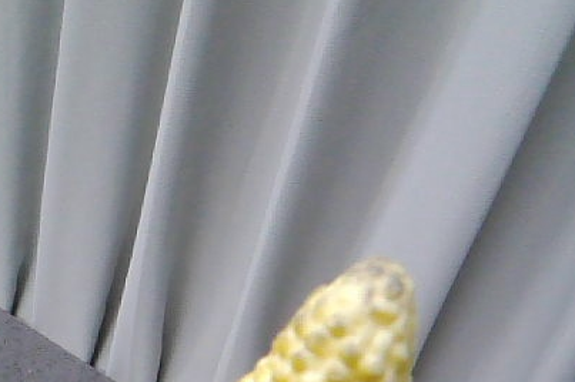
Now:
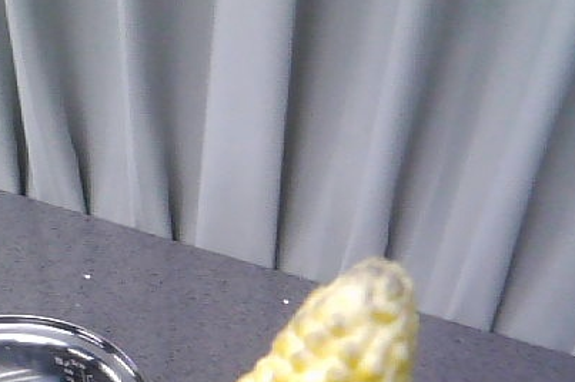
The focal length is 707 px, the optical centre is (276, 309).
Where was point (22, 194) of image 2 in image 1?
[92, 365]
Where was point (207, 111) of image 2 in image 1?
hidden
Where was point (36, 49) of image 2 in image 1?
[162, 244]
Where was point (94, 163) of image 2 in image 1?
[179, 358]
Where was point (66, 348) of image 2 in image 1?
out of view
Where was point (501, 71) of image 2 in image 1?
out of view
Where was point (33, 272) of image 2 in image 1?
out of view
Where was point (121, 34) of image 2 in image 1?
[258, 261]
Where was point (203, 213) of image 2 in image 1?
out of view
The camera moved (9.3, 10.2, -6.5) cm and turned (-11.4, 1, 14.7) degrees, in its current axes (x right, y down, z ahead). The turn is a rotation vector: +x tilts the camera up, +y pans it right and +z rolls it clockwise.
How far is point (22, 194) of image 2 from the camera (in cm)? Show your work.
In image 1: (92, 365)
Lens distortion: small
Corrected for the turn = (92, 365) rotated by (11.4, -1, -14.7) degrees = (82, 272)
Parallax in y = 272 - 194 = 78 px
Pixels from centre = 272 - 309 = -37 px
Depth = (focal length * move down - pixels from centre * move ahead) / parallax = (707 * 10.2 - (-37) * (-6.5)) / 78 = (7211.4 - 240.5) / 78 = 6970.9 / 78 = 89.4 cm
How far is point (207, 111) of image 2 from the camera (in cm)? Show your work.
In image 1: hidden, so can't triangulate
Depth by eye: about 72.4 cm
